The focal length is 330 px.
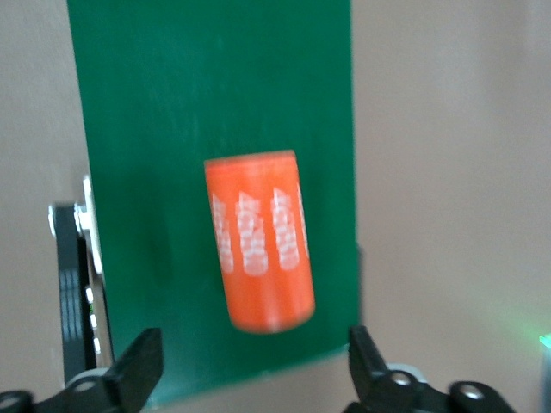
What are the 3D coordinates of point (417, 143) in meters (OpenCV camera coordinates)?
(0.134, -0.064, 0.318)

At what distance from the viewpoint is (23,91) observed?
0.21 m

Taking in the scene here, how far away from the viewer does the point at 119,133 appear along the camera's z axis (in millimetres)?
168

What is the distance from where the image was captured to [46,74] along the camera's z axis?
0.21m

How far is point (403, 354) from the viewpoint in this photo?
1.114 feet

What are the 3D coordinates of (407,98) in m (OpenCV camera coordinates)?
(0.120, -0.104, 0.309)

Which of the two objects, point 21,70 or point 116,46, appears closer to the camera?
point 116,46

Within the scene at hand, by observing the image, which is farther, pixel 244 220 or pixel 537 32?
pixel 537 32

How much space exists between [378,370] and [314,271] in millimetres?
102

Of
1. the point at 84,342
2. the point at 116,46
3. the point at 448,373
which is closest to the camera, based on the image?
the point at 116,46

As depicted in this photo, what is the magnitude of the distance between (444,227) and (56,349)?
0.35 metres

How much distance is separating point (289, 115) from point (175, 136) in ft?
0.22

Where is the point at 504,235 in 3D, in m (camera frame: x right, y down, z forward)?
(0.255, 0.028, 0.372)

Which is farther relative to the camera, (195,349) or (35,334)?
(35,334)

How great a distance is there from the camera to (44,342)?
0.754 feet

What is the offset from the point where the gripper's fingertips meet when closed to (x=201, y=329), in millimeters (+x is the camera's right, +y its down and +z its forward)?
(-35, 8, 31)

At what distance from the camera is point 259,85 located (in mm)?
187

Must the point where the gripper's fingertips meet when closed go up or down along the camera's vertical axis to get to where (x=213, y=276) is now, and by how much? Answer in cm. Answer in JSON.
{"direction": "up", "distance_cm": 2.4}

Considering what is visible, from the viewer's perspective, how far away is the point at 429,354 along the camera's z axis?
35.2 centimetres

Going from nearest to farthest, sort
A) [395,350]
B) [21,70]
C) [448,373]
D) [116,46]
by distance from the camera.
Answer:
1. [116,46]
2. [21,70]
3. [395,350]
4. [448,373]

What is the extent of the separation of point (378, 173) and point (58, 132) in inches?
10.00

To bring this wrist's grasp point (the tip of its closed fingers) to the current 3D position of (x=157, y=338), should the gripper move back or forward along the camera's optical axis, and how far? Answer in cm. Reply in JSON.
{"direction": "back", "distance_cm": 1.8}

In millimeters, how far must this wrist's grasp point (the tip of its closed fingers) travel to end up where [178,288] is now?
54

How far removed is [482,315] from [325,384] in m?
0.20

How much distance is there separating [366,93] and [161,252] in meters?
0.22

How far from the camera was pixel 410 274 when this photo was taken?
33.2cm

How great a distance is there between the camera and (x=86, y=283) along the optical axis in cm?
19.1
